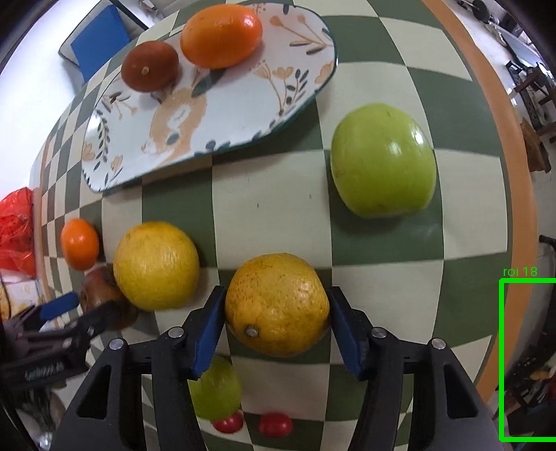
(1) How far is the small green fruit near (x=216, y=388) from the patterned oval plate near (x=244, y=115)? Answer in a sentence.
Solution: A string stretched from the small green fruit near (x=216, y=388) to the patterned oval plate near (x=244, y=115) would measure 0.187 m.
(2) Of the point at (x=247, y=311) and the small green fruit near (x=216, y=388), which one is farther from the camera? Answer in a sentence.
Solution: Looking at the small green fruit near (x=216, y=388) and the point at (x=247, y=311), the one further back is the small green fruit near (x=216, y=388).
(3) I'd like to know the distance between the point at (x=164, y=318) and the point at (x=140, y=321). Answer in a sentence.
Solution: The Euclidean distance from the point at (x=164, y=318) to the point at (x=140, y=321) measures 0.043 m.
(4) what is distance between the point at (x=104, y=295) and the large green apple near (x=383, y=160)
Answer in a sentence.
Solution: The actual distance between the point at (x=104, y=295) and the large green apple near (x=383, y=160) is close to 0.212 m.
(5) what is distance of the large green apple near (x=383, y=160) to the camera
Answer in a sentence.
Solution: The large green apple near (x=383, y=160) lies at roughly 0.080 m from the camera.
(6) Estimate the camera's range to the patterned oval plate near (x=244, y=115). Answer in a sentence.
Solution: The patterned oval plate near (x=244, y=115) sits 0.127 m from the camera.
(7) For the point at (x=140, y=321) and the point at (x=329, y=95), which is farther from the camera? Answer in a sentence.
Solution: Of the two, the point at (x=140, y=321) and the point at (x=329, y=95), the farther is the point at (x=140, y=321).
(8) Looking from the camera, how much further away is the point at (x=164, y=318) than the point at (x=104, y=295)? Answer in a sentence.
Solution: The additional distance from the camera to the point at (x=164, y=318), beyond the point at (x=104, y=295), is 0.035 m.
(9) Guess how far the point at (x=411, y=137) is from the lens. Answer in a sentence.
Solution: From the viewpoint of this photo, the point at (x=411, y=137) is 0.075 m away.
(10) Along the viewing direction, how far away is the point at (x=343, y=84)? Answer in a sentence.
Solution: Relative to the camera, the point at (x=343, y=84) sits at a depth of 0.118 m.
